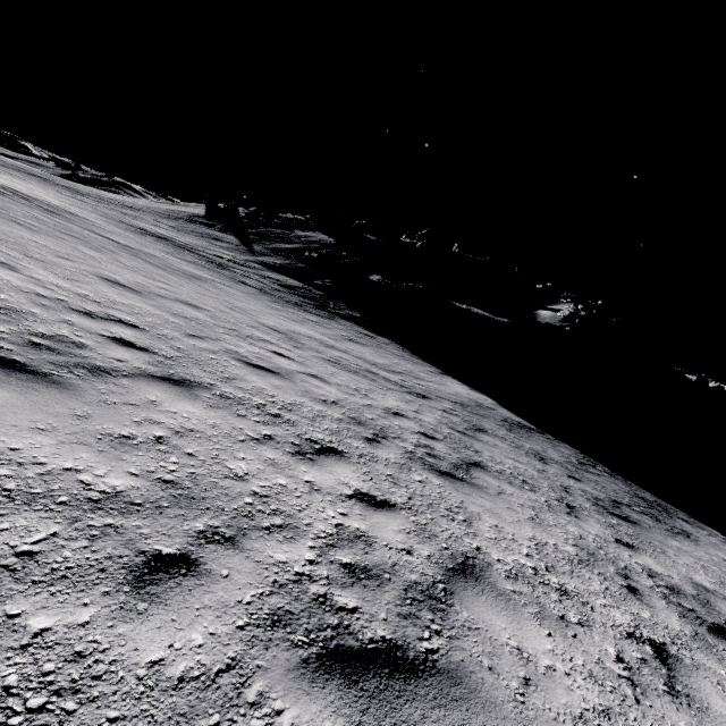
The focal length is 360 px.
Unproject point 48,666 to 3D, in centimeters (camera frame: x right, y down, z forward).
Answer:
(-128, 124, 148)

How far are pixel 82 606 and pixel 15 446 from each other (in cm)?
142

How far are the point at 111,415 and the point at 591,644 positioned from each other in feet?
16.1

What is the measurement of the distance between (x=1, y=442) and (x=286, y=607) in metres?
2.22

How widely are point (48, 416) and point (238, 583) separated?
2.12m

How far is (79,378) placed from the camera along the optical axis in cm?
375

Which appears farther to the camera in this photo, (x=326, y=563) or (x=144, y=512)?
(x=326, y=563)

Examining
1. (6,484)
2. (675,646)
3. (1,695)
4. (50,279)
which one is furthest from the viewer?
(50,279)

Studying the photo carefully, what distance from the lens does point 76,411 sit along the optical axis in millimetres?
3189

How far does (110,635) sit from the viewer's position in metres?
1.68

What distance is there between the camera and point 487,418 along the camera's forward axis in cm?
1416

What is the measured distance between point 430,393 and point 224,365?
9283 millimetres

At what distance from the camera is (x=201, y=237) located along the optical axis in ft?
101

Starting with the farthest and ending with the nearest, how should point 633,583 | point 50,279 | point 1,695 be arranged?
point 50,279 > point 633,583 > point 1,695

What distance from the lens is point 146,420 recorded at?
3566mm

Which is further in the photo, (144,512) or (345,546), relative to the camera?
(345,546)

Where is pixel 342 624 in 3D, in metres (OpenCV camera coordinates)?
(-0.13, 1.67, 2.32)

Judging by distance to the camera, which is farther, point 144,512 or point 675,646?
point 675,646

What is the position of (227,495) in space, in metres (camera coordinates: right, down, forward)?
(-1.13, 1.11, 3.04)

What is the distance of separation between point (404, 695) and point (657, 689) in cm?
272

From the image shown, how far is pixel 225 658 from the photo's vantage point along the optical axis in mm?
1813

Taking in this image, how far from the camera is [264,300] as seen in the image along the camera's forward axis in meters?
17.9

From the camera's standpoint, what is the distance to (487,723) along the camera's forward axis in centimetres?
211
